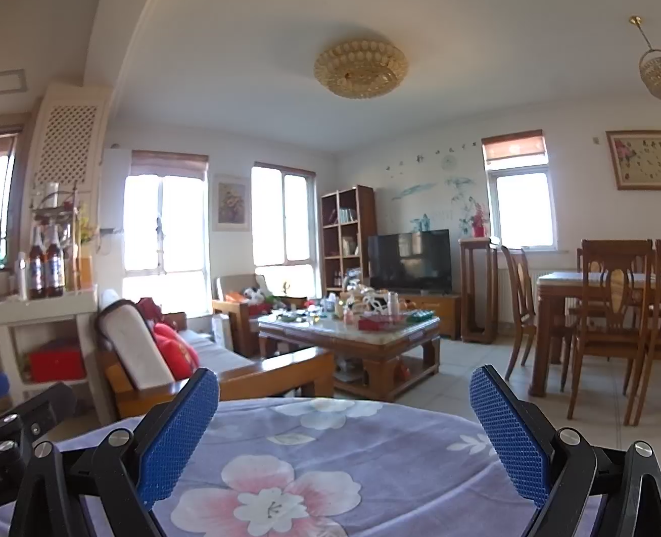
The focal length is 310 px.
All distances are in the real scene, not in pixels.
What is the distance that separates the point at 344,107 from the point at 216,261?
2.37m

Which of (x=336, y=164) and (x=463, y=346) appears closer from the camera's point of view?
(x=463, y=346)

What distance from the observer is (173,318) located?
8.689ft

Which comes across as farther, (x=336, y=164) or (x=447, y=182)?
(x=336, y=164)

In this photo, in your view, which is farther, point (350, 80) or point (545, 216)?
point (545, 216)

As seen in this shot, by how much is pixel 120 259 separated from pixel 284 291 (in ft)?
6.94

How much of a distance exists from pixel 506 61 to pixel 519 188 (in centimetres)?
152.7

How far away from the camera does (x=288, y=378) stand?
1.09m

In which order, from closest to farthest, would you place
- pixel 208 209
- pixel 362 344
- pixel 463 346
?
pixel 362 344
pixel 463 346
pixel 208 209

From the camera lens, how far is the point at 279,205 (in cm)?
439.0

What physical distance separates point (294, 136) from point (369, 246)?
6.169 feet

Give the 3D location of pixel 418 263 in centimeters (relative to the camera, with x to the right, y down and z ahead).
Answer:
(106.0, -6.1, 370.6)

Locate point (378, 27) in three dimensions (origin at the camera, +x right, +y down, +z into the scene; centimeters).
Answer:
(33.3, -182.0, 181.5)

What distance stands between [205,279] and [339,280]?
6.437ft

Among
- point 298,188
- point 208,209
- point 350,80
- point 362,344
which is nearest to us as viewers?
point 362,344

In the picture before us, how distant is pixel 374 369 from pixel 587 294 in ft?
4.31

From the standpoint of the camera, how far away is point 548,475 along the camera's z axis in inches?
1.99

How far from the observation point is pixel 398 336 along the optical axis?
6.196 feet

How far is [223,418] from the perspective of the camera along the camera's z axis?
36.4 centimetres

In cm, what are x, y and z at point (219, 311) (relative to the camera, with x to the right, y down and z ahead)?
(-128.8, 48.8, 343.9)

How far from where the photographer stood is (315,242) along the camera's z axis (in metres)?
4.81

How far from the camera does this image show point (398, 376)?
1.97 metres

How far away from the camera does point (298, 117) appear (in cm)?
353.0
